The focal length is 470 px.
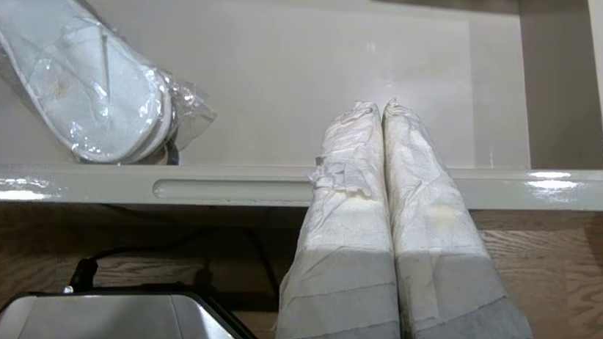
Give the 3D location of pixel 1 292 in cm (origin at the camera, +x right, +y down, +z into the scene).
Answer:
(-54.8, 22.5, 92.5)

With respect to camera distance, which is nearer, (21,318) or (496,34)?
(496,34)

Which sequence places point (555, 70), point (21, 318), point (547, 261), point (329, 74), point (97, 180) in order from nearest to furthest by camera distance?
point (97, 180) → point (555, 70) → point (329, 74) → point (21, 318) → point (547, 261)

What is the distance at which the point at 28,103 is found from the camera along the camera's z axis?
544 mm

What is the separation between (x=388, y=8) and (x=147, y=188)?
0.354 metres

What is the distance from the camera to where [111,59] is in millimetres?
488

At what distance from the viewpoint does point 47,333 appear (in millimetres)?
640

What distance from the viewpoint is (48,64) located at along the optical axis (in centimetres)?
50.9

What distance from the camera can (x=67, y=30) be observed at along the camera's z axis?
50.4cm

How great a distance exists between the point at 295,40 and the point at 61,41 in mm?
242

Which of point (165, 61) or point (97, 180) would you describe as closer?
point (97, 180)

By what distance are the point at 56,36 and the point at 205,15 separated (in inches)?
6.14

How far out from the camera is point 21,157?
0.536 metres

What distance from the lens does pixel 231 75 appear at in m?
0.527

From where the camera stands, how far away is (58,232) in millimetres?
937

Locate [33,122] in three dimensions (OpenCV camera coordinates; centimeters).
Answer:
(-29.4, -5.3, 54.5)

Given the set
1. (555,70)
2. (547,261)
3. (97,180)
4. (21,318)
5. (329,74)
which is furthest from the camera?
(547,261)

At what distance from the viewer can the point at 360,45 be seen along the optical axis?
515 mm

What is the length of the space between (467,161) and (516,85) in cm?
10.1

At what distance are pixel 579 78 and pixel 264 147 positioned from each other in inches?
11.98

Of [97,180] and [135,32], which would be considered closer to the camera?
[97,180]

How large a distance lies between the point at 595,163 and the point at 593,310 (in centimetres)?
61.1

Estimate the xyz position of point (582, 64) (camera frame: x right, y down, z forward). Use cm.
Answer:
(22.7, -8.4, 35.6)
